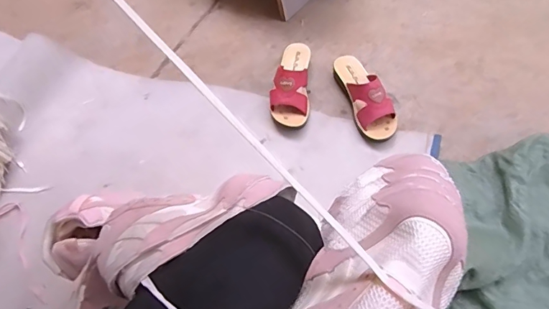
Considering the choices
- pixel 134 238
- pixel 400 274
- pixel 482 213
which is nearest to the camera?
pixel 400 274

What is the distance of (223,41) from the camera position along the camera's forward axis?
41.86 inches

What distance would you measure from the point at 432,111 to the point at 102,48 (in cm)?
85.6

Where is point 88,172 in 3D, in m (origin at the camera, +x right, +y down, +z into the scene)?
(-0.407, 0.040, 0.929)

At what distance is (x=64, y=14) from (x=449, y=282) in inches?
47.90

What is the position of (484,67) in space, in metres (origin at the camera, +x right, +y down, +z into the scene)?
(0.487, -0.202, 0.985)

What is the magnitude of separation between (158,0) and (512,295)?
3.474 ft

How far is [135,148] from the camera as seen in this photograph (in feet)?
3.135

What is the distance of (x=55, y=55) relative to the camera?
101.0cm

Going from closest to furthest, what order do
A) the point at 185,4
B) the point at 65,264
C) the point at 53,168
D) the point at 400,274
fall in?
the point at 400,274
the point at 65,264
the point at 53,168
the point at 185,4

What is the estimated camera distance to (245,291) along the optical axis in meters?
0.354

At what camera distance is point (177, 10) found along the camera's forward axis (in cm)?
112.5

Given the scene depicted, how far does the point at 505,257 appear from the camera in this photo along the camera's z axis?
2.430 ft

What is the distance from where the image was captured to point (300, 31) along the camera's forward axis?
1.061m

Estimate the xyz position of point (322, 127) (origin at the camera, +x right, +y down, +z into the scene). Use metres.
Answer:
(0.105, -0.059, 0.938)

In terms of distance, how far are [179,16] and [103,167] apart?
44.7cm

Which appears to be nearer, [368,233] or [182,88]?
[368,233]

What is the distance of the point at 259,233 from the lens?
37.3 cm

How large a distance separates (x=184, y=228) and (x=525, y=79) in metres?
0.885

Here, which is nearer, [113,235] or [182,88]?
[113,235]

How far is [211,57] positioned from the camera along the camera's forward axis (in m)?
1.040

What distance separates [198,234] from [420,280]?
0.643ft

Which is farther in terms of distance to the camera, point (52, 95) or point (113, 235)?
point (52, 95)
